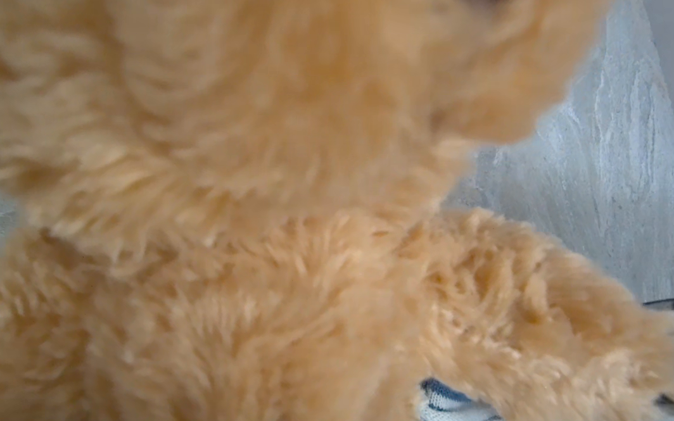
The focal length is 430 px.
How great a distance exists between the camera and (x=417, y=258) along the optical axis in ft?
0.333

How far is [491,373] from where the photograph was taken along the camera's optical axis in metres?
0.105

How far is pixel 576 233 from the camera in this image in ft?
1.556

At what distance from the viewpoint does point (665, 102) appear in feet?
2.230

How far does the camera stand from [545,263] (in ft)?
0.356

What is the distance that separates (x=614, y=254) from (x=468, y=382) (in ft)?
1.570

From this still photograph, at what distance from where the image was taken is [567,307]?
105mm

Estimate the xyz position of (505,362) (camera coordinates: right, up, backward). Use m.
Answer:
(0.038, -0.033, -0.103)

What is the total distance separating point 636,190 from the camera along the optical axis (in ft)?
1.877

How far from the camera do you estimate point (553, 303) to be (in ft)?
0.346

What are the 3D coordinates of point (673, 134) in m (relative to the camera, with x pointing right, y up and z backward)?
(0.450, 0.094, -0.673)

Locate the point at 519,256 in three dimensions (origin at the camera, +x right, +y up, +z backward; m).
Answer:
(0.041, -0.011, -0.107)

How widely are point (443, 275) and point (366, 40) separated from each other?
0.216ft

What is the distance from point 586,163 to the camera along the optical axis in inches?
20.35
